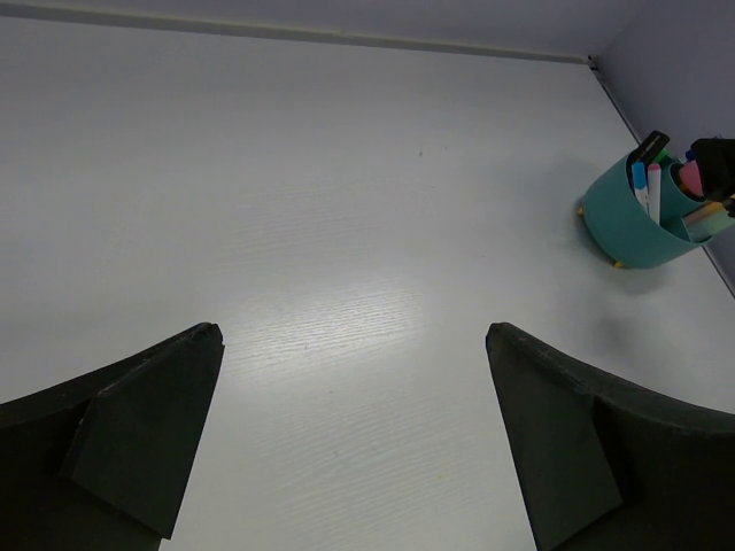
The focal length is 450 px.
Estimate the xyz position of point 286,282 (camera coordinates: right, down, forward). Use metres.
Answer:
(-0.080, 0.001, 0.431)

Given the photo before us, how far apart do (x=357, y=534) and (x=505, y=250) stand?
35.6 cm

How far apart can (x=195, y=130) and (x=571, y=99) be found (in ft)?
2.042

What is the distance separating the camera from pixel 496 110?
0.672 meters

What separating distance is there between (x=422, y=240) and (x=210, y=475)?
1.038 feet

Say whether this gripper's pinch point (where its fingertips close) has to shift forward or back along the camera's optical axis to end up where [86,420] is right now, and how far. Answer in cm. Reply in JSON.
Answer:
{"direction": "back", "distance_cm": 6.8}

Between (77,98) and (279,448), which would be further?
(77,98)

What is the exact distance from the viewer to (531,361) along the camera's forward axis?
0.367 feet

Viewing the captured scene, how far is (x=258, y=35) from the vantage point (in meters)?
0.571

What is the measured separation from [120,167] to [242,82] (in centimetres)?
18.3

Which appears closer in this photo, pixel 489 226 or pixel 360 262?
pixel 360 262

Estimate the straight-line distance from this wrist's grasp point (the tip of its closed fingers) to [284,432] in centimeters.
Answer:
25.7

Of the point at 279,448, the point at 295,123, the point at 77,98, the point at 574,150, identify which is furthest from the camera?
the point at 574,150

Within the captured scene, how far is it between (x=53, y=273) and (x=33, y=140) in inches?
5.41

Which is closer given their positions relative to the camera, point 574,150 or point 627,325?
point 627,325

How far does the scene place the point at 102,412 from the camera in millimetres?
86

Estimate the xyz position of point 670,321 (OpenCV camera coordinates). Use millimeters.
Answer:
(406, 54, 604)

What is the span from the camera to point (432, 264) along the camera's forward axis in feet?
1.649

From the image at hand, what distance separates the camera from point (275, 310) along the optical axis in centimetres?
41.4

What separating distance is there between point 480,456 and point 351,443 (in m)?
0.129

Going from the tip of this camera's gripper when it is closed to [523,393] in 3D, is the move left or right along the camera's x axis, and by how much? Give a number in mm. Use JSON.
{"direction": "right", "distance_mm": 46}

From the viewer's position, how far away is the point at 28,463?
68 millimetres

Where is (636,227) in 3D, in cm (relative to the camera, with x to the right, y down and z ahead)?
(32.7, -6.6, 54.7)

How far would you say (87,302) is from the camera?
1.185ft

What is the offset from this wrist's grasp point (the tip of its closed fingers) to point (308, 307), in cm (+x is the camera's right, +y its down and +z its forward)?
(-5.3, 0.8, 27.8)

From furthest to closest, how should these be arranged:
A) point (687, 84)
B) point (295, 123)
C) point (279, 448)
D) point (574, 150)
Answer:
1. point (687, 84)
2. point (574, 150)
3. point (295, 123)
4. point (279, 448)

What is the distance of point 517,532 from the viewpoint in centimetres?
40.6
